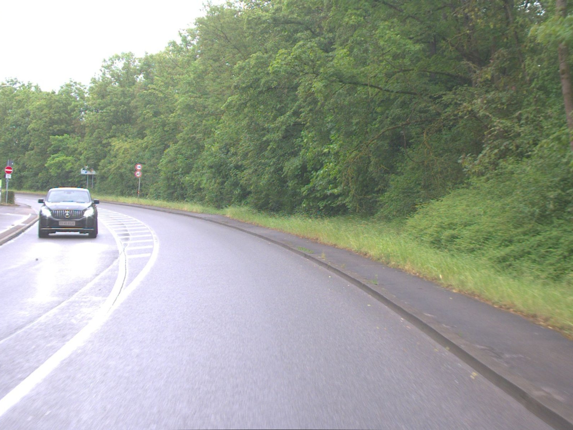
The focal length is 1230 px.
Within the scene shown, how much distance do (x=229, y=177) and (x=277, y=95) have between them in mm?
15073

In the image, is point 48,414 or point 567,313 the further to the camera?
point 567,313

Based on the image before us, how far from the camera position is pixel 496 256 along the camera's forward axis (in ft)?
77.6

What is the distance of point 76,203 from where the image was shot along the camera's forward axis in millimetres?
42821

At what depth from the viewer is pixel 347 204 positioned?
2213 inches

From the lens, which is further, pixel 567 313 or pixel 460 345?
pixel 567 313

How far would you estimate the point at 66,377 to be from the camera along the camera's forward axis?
10.3 meters

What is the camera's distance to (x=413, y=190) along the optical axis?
42463mm

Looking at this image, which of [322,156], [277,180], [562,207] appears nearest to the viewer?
[562,207]

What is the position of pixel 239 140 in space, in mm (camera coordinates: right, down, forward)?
(-2610, -4115, 68407)

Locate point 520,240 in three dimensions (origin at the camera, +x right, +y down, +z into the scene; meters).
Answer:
(4.48, 0.48, 23.56)

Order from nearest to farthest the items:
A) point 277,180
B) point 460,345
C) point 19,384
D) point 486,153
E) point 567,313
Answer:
point 19,384 → point 460,345 → point 567,313 → point 486,153 → point 277,180

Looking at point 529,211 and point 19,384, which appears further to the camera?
point 529,211

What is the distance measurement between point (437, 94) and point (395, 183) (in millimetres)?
7644

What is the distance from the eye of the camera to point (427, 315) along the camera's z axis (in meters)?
14.6

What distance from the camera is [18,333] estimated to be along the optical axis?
13.3m

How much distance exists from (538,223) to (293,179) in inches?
1602

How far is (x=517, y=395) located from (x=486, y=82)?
2982 cm

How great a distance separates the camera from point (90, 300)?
57.3ft

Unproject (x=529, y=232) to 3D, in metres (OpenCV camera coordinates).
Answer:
(4.64, 0.32, 23.56)

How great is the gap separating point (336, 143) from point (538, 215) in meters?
23.8

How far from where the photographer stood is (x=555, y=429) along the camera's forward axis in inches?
319

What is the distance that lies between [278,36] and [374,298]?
49247 millimetres
